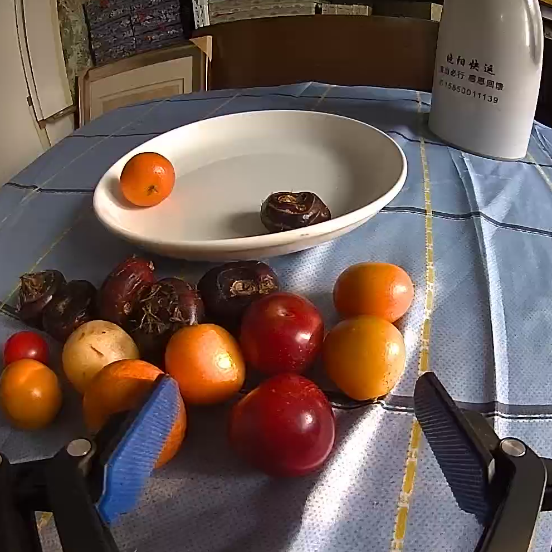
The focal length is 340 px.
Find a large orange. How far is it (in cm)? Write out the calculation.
Pixel: (204, 360)
Edge pixels: (186, 326), (223, 400)
Apparent size = √((223 − 186)² + (400 − 326)²) = 83 px
Actual size ≈ 3.5 cm
Distance = focal length × actual size ÷ apparent size = 340 × 3.5 ÷ 83 = 14.3 cm
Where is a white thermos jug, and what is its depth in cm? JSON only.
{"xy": [489, 55], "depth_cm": 26.2}
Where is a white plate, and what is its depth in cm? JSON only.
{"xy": [229, 161], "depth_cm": 31.9}
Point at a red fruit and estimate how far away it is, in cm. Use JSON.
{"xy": [282, 428], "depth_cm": 11.2}
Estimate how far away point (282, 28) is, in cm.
91.9
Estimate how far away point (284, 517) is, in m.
0.11
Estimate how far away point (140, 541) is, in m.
0.10
